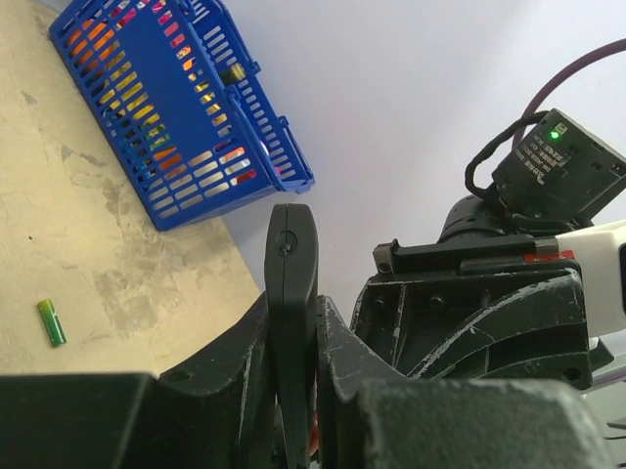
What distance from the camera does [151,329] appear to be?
18.09 inches

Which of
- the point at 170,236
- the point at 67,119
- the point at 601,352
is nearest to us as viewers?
the point at 601,352

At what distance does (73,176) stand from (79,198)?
1.20 inches

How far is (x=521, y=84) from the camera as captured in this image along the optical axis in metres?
0.684

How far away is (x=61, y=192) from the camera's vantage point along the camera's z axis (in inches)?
16.79

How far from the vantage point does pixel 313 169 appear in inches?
30.59

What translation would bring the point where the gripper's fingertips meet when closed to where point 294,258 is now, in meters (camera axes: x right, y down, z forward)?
(0.002, -0.019, -0.054)

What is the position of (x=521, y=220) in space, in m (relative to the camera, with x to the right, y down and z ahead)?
(0.125, -0.011, 0.233)

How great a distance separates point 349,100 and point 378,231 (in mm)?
265

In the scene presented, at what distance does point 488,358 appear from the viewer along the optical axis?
0.177m

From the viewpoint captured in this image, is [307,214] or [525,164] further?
[525,164]

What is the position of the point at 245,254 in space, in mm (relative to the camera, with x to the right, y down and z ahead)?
(-155, 36, 808)

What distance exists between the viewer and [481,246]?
19.1 cm

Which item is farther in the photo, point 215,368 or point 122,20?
point 122,20

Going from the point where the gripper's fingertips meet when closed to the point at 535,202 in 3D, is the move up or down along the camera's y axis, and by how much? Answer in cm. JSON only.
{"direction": "up", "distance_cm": 4.5}

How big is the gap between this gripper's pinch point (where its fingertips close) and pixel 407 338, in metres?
0.062

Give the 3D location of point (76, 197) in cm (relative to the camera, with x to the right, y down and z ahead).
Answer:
(-28.5, -4.7, 44.4)

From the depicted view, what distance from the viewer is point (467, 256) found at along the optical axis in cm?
19.5

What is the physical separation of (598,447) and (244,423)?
0.057 m

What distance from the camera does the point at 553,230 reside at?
0.752ft

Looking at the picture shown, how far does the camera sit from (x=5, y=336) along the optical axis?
0.306 metres

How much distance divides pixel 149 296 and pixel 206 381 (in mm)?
462

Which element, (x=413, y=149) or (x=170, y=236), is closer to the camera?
(x=170, y=236)

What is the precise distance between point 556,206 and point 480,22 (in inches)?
24.22

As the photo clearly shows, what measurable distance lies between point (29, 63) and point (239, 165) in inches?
11.29

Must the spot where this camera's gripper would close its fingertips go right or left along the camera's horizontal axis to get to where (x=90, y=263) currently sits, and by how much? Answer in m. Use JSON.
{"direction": "left", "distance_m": 0.246}

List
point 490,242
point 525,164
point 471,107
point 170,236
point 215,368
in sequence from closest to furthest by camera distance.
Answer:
point 215,368 → point 490,242 → point 525,164 → point 170,236 → point 471,107
